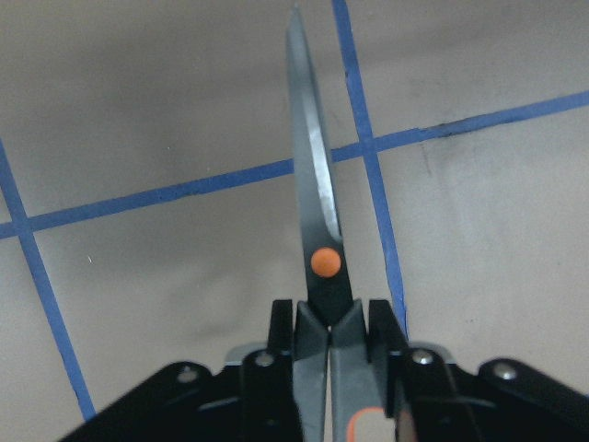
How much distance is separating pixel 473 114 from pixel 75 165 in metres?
0.27

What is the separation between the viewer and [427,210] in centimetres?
30.7

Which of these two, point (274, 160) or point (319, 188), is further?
point (274, 160)

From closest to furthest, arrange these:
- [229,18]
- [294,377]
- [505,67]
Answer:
[294,377], [229,18], [505,67]

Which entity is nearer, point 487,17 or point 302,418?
point 302,418

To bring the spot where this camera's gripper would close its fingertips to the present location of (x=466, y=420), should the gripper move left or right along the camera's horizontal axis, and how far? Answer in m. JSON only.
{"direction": "right", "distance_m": 0.019}

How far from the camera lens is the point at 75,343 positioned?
0.980 feet

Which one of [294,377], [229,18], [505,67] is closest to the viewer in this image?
[294,377]

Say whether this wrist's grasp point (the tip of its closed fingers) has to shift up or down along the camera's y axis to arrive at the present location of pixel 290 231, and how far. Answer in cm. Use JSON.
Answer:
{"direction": "up", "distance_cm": 3.0}

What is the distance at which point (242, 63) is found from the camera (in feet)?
0.92

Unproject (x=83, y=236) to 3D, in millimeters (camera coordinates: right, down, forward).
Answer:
(-146, 11, 288)

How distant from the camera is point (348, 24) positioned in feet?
0.93

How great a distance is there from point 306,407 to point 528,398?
75 mm

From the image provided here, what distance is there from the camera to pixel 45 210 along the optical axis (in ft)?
0.93

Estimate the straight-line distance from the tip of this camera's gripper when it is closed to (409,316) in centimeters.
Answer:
17.7

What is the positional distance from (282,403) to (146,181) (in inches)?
9.14

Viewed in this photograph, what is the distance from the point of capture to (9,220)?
0.28 metres

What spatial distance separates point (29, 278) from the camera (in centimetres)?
28.9

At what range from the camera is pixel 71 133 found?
277mm

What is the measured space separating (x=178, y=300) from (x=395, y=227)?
16.1 centimetres

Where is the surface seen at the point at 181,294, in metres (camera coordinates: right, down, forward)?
(-0.084, 0.052, 0.300)

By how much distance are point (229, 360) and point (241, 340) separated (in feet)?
0.67

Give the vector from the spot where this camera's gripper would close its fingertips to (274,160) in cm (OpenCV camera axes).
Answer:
(-3.0, -7.9, 13.3)

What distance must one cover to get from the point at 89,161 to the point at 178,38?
98mm

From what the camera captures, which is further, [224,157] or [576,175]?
[576,175]

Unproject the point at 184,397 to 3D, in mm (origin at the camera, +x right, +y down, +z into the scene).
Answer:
(-27, 41, 99)

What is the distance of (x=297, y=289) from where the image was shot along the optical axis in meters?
0.31
